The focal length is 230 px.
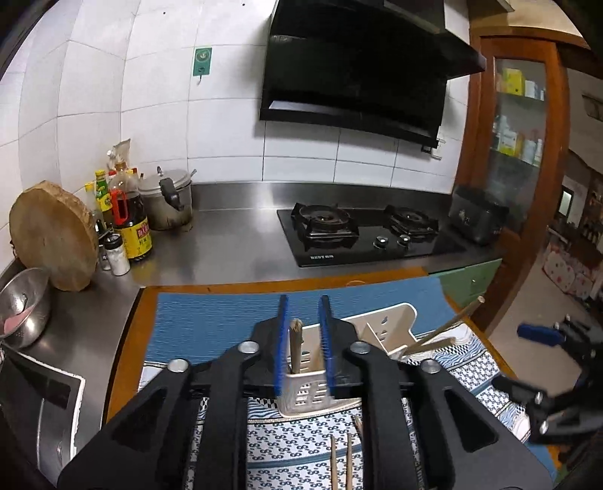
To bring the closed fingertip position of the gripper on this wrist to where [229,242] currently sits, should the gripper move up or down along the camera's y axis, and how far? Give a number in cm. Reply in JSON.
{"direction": "up", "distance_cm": 3.9}

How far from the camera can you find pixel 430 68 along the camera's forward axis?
0.744 m

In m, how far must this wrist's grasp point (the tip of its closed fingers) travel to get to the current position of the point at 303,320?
0.320

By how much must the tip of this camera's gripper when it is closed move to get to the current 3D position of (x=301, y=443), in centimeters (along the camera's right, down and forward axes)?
(-0.4, 23.4, 9.7)

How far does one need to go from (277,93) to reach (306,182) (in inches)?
16.19

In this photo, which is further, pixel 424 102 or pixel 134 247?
pixel 424 102

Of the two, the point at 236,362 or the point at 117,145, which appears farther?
the point at 117,145

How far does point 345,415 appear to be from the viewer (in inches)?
10.60

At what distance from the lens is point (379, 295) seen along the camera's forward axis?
1.629 feet

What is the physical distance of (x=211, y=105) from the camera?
755 mm

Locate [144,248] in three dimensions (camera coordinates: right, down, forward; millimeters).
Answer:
(-474, 14, 575)

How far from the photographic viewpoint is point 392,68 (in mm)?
743

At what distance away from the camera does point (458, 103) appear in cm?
96.5

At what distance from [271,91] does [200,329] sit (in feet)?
2.678

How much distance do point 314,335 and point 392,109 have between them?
3.275ft

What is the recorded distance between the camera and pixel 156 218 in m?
0.699

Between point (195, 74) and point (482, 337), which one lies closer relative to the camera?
point (482, 337)

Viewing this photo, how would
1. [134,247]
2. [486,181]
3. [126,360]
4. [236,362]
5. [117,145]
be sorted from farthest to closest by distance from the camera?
1. [486,181]
2. [117,145]
3. [134,247]
4. [126,360]
5. [236,362]

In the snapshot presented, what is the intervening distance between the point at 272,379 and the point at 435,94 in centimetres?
128.3

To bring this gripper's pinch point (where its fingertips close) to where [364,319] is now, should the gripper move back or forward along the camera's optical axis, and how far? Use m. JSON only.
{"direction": "forward", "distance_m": 0.150}

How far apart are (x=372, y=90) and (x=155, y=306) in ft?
3.493

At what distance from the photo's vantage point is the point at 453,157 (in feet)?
3.751

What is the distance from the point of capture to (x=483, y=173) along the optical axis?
1039 millimetres

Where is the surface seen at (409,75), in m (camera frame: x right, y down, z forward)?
(0.477, -0.764, 0.767)

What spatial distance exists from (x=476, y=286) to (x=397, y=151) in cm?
79.2

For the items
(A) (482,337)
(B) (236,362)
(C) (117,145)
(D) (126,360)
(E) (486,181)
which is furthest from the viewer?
(E) (486,181)

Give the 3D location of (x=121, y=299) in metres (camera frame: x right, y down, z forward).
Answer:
(-0.449, 0.136, 0.429)
